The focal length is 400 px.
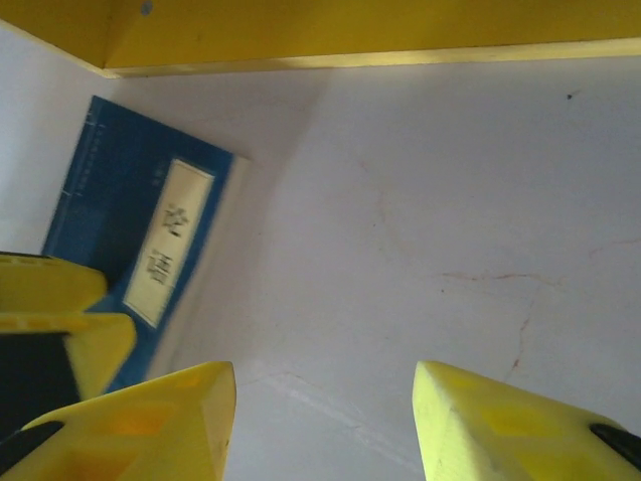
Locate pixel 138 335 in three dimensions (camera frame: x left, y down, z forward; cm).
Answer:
(10.9, 5.7, 23.4)

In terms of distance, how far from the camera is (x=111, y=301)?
24.6cm

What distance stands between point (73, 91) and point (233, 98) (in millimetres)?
144

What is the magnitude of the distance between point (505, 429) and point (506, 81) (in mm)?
141

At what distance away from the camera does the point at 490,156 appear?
16.3 centimetres

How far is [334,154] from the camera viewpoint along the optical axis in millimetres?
192

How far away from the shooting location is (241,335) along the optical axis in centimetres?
20.8

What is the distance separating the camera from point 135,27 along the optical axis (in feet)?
0.785

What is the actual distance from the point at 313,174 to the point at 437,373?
13.2 centimetres

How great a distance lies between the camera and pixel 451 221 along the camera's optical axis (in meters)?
0.168

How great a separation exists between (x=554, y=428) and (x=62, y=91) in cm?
34.5

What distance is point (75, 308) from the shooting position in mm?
236

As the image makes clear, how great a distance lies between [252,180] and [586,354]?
16.7 centimetres

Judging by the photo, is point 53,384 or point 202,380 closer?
point 202,380

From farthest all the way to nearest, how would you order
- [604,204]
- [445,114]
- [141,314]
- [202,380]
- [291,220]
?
[141,314], [291,220], [445,114], [604,204], [202,380]

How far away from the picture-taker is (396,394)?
0.173m

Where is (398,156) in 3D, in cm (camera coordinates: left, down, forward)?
(-3.5, -3.8, 17.9)

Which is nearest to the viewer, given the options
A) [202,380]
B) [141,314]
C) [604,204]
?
[202,380]

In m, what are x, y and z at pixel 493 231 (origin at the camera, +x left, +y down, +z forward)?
(-0.070, -0.003, 0.161)

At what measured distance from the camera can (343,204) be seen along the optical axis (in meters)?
0.189

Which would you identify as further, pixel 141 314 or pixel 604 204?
pixel 141 314

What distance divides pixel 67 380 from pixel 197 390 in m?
0.117
